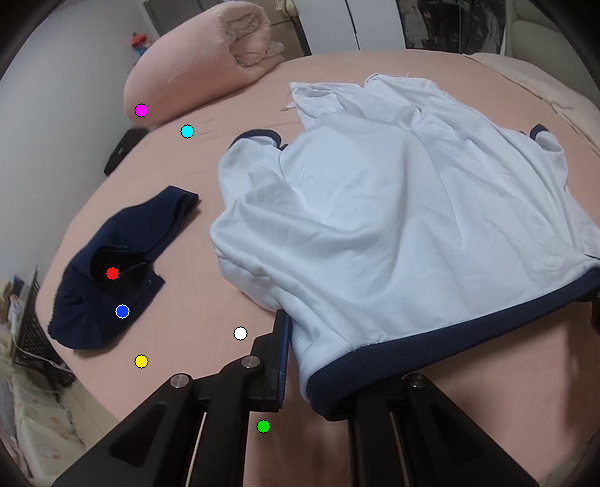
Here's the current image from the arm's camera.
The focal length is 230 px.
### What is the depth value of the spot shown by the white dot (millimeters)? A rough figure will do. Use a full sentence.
From the viewpoint of this photo, the spot shown by the white dot is 147 mm away.

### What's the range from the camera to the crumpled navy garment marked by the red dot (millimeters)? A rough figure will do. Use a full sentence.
In this image, the depth of the crumpled navy garment marked by the red dot is roughly 172 mm.

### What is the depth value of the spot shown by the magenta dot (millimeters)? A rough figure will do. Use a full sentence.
The camera is separated from the spot shown by the magenta dot by 589 mm.

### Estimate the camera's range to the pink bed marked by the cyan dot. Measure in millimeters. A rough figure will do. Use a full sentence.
In this image, the depth of the pink bed marked by the cyan dot is roughly 506 mm.

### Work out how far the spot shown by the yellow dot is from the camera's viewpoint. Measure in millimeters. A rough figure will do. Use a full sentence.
The camera sees the spot shown by the yellow dot at a depth of 147 mm.

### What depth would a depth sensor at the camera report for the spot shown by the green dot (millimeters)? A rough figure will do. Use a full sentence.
The estimated depth of the spot shown by the green dot from the camera is 108 mm.

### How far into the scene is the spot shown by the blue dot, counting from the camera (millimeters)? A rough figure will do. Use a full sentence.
The spot shown by the blue dot has a depth from the camera of 165 mm.

